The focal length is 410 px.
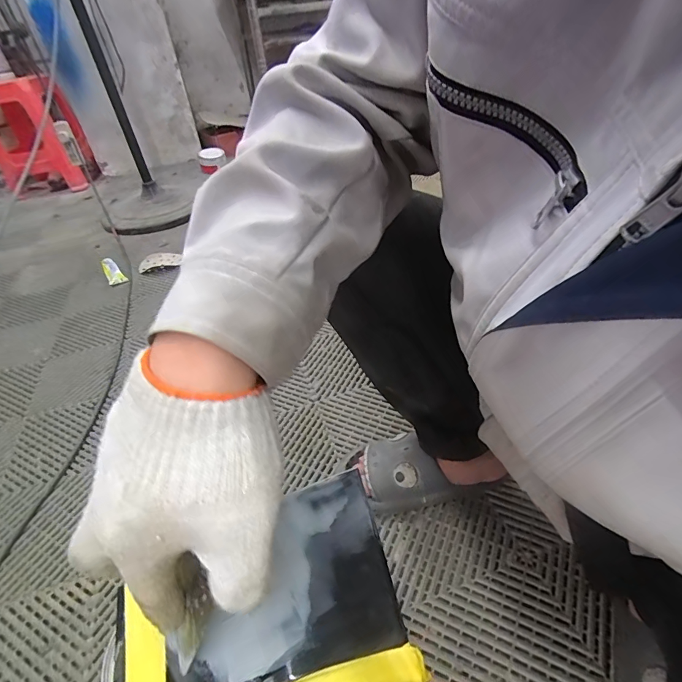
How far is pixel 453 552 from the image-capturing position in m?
0.578

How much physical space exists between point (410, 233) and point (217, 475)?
31.7 centimetres

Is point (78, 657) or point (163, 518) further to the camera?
point (78, 657)

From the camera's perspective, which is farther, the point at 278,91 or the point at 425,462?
the point at 425,462

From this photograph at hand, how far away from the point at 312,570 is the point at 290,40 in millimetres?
2250

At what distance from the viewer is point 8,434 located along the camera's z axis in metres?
0.782

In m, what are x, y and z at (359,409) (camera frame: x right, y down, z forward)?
(0.037, 0.134, 0.795)

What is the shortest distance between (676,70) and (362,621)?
0.978ft

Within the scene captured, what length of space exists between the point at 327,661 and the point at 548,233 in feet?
0.838

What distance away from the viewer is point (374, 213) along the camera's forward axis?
27.0 cm

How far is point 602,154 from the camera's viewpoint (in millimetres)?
161

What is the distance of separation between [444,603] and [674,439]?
495 millimetres

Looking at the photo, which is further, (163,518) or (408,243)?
(408,243)

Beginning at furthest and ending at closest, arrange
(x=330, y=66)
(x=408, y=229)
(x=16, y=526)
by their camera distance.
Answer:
(x=16, y=526)
(x=408, y=229)
(x=330, y=66)

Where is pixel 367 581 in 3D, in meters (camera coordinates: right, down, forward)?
(0.017, 0.154, 0.260)

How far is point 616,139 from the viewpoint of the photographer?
0.509 feet

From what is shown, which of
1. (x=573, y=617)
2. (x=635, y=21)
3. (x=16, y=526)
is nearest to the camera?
(x=635, y=21)

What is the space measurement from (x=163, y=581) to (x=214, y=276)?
0.516ft

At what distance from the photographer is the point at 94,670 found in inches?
19.79

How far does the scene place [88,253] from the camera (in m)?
1.328

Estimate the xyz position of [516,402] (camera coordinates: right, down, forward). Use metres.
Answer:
(0.087, 0.031, 0.203)

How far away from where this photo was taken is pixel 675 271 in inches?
4.52

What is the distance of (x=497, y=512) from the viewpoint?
2.011 feet
